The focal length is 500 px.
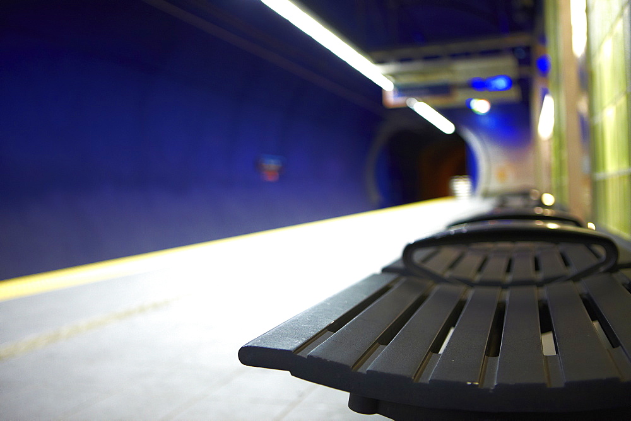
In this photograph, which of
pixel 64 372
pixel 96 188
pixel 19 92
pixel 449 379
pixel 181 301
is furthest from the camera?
pixel 96 188

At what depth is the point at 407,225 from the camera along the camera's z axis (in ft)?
30.1

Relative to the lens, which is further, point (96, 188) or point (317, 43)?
point (317, 43)

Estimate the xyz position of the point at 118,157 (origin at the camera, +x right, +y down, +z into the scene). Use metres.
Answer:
(-3.02, -0.81, 7.75)

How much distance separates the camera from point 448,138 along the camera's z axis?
100ft

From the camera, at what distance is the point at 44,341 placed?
2.93 m

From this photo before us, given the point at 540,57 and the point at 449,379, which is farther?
the point at 540,57

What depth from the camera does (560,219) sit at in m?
2.37

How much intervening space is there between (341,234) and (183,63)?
3950mm

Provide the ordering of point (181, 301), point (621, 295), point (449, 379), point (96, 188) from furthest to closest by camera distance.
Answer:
point (96, 188)
point (181, 301)
point (621, 295)
point (449, 379)

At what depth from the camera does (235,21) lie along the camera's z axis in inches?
347

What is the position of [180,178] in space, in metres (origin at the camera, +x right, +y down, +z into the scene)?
(-2.50, -0.59, 9.34)

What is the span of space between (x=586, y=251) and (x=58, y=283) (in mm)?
4352

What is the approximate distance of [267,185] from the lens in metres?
12.2

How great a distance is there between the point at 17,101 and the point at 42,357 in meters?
4.52

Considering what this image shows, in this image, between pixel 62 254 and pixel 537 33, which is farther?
pixel 537 33

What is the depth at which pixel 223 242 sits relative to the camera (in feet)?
25.3

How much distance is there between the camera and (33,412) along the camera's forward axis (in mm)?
1973

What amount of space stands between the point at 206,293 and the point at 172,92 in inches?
215

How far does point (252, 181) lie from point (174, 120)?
300 centimetres

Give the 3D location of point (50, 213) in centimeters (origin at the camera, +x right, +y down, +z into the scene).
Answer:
(-348, 4, 662)

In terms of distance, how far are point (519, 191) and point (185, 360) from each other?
7236 millimetres

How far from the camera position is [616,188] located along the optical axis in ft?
10.2
